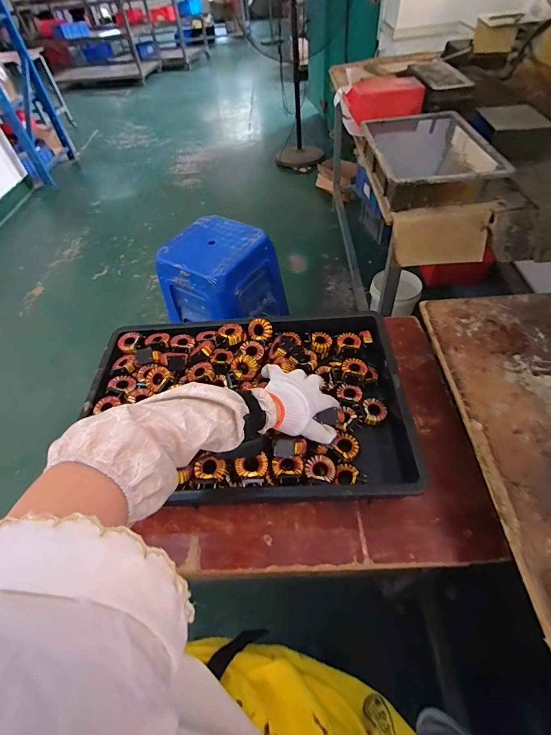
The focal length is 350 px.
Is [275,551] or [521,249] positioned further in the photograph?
[521,249]

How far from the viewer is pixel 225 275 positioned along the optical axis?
1.05 meters

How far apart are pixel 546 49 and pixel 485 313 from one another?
5.188ft

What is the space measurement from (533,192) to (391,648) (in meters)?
1.25

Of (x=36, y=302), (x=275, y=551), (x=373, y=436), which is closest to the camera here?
(x=275, y=551)

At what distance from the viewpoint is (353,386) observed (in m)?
0.66

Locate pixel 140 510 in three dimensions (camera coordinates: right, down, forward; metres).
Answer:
(-0.113, 0.119, 0.291)

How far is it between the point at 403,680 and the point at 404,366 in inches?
31.37

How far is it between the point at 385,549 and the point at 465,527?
12.5 centimetres

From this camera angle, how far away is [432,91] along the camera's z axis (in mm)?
1141

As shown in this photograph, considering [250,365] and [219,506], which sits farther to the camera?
[250,365]

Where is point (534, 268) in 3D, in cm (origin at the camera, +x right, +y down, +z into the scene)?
(118.1, -44.9, 159.1)

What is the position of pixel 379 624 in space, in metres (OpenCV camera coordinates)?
(0.280, 0.694, 0.945)

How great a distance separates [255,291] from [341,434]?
29.12 inches

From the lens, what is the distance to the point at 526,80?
1.44 m

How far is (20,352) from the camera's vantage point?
6.316ft

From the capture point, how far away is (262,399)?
0.46 metres

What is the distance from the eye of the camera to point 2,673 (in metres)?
0.12

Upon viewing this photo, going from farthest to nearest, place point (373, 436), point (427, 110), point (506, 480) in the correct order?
point (427, 110)
point (373, 436)
point (506, 480)

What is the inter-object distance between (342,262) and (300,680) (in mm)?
1989

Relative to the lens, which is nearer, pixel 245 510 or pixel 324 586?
pixel 245 510

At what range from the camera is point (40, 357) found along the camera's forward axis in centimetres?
192.7

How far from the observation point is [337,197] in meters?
2.37
